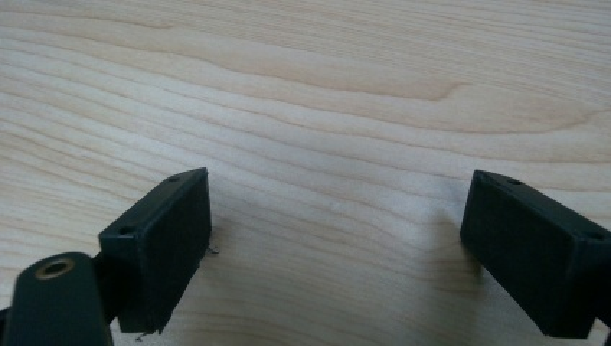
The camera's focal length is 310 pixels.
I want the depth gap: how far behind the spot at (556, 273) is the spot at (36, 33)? Around 88 mm
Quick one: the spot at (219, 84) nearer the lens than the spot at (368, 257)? No
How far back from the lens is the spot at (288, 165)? Around 113 mm
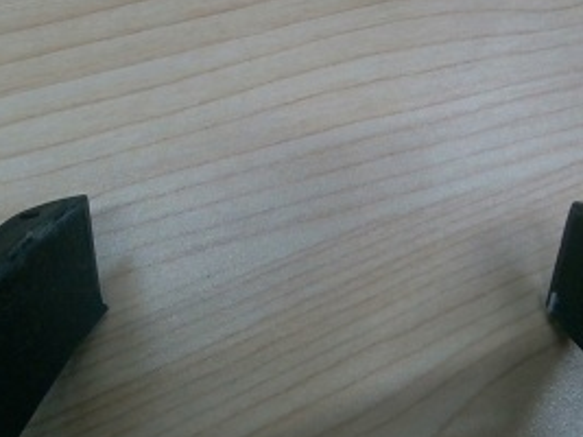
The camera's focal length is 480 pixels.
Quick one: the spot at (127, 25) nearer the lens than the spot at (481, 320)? No
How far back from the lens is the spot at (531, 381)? Around 95 mm
